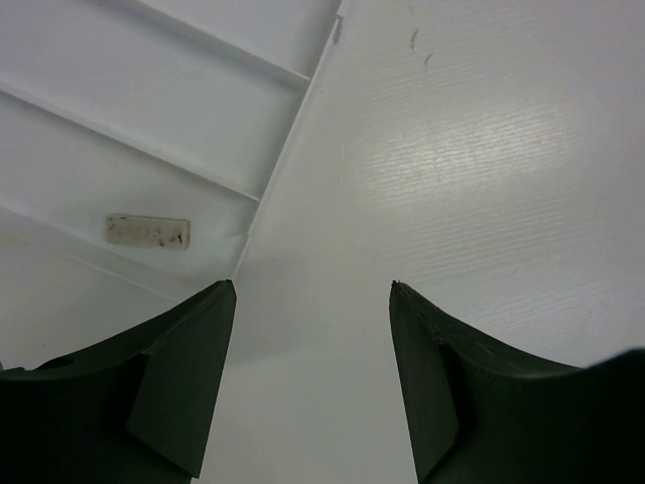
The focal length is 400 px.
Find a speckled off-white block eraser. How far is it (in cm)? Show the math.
Pixel: (131, 231)
Edge pixels: (106, 228), (188, 236)
Apparent span = √((188 − 106)² + (236 − 228)²) = 82 px
Physical span ≈ 5.7 cm
Depth = focal length × physical span / apparent span = 400 × 5.7 / 82 = 27.8 cm
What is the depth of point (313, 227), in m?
0.285
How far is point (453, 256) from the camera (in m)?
0.293
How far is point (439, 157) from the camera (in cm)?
28.3
